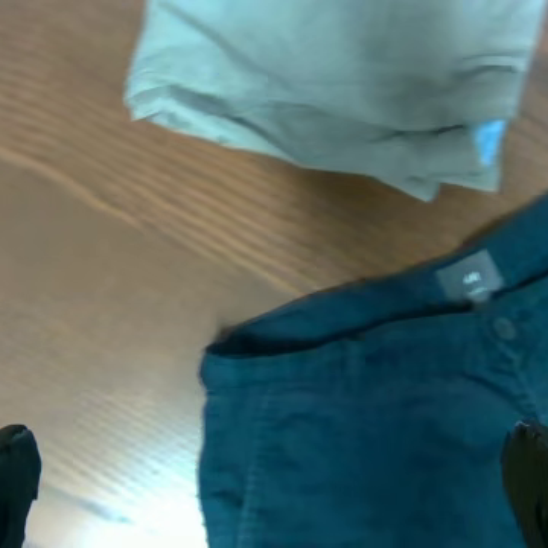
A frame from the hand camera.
Operator: Figure out the distance from the fingertips to the button at (504, 329). Round it.
Robot: About 31 cm.
Operator: How far away along the pointing direction is the label at (474, 280) from the gripper fingertips? Round it.
Robot: Roughly 25 cm ahead of the tips.
Operator: Which way is the label at (474, 280) from the fingertips, left or right, and how far? Round it.
Robot: It comes to 15 cm right.
